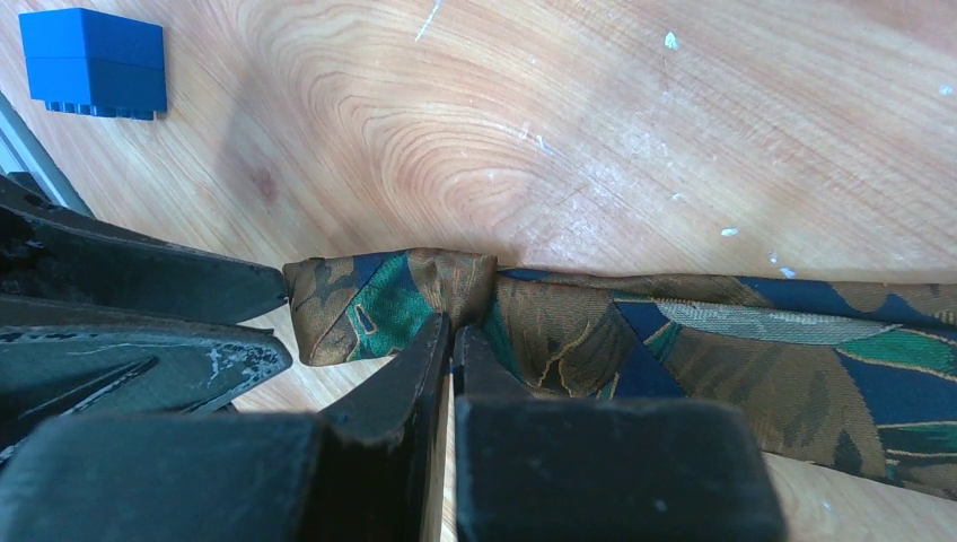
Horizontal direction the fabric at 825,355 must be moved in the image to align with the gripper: left.
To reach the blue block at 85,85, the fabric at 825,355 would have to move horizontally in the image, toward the left.
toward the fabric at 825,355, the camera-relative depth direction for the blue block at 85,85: closer
